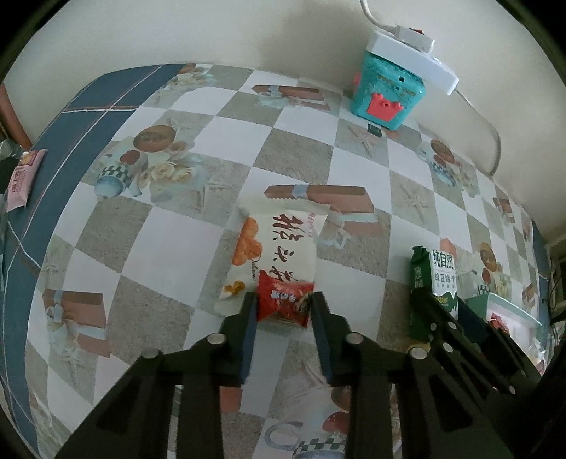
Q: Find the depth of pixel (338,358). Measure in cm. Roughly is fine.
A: 7 cm
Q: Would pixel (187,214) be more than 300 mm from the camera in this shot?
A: nope
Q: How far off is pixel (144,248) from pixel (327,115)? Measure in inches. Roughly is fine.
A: 9 in
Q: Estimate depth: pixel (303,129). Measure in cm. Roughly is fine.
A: 21 cm
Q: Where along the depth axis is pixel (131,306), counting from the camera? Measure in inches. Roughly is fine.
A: 5 in
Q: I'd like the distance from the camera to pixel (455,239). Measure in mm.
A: 190 mm
